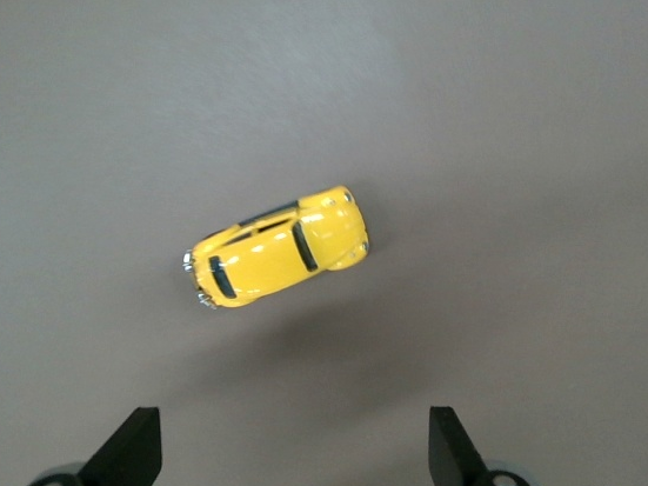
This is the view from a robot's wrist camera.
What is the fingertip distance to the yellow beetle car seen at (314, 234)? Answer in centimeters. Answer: 11.4 cm.
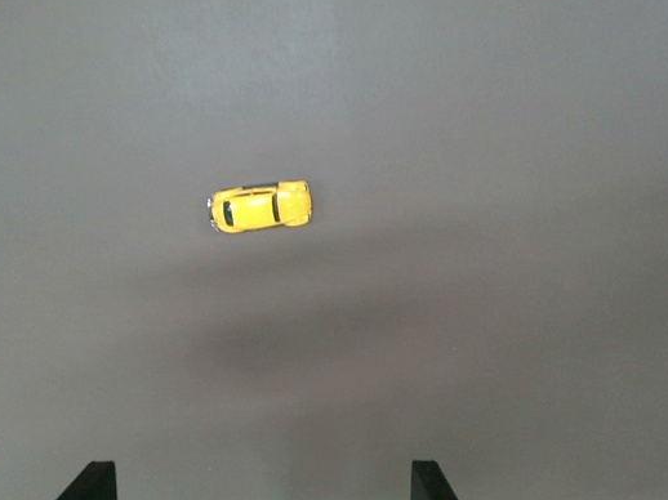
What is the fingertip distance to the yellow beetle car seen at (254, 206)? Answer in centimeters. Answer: 37.8 cm.
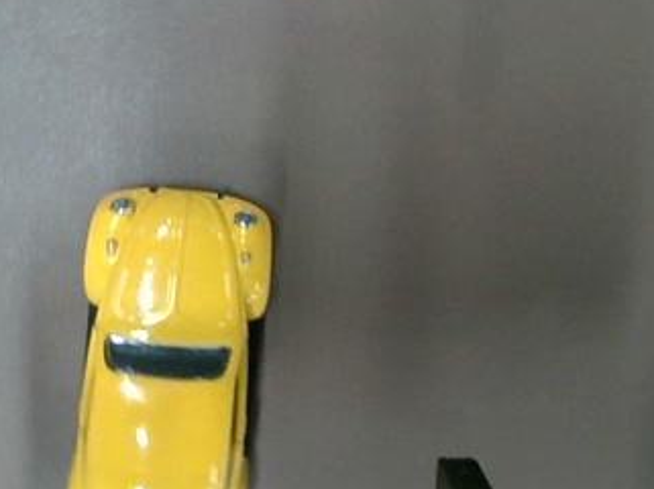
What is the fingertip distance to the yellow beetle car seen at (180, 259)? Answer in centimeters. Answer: 5.0 cm.
